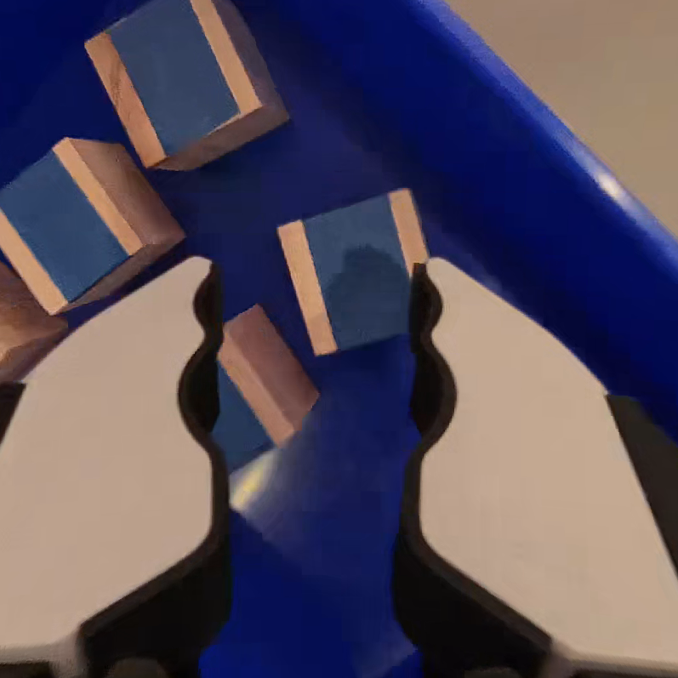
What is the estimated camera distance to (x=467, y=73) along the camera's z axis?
125 millimetres

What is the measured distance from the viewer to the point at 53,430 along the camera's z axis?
0.279 ft

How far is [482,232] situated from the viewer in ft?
0.73

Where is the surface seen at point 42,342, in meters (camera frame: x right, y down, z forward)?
(-0.103, 0.000, 0.234)

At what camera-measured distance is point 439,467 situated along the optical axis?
8.3 centimetres

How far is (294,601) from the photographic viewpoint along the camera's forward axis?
0.26 m

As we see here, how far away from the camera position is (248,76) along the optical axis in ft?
0.60

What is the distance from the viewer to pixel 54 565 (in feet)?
0.23

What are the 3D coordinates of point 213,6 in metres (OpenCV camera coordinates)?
(-0.034, -0.091, 0.181)

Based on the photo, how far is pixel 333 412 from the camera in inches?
9.59

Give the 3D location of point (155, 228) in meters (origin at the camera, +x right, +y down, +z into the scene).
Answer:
(-0.059, -0.036, 0.213)

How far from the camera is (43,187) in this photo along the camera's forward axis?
0.20 m
